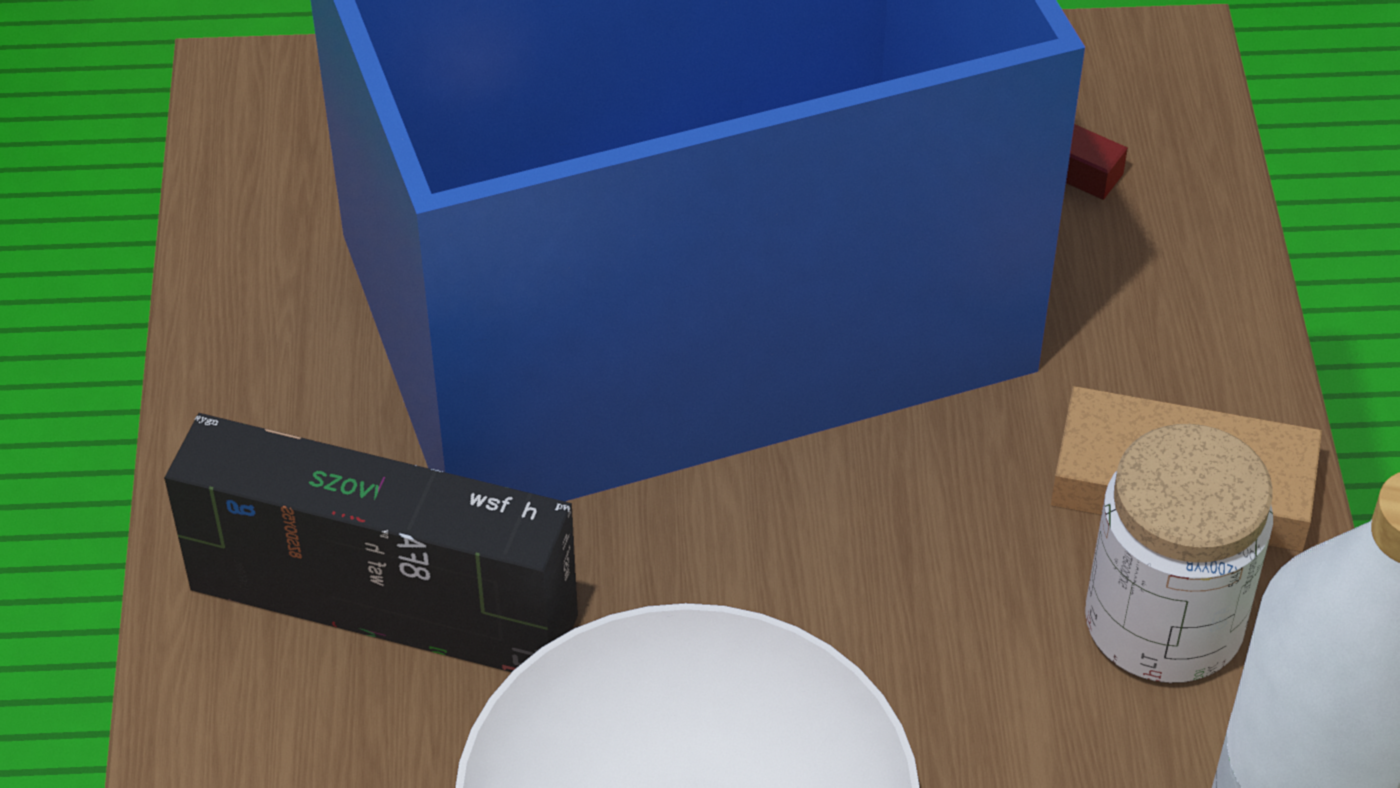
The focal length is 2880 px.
So how long's the box at x=372, y=543?
(a) 6 centimeters (b) 33 centimeters (c) 19 centimeters (d) 11 centimeters
Answer: (c)
Along its longest axis, how long is the jar at x=1179, y=552?
(a) 12 centimeters (b) 18 centimeters
Answer: (a)
Planning a pinch grasp on the jar at x=1179, y=552: how wide is it?
(a) 31 centimeters (b) 15 centimeters (c) 7 centimeters
Answer: (c)
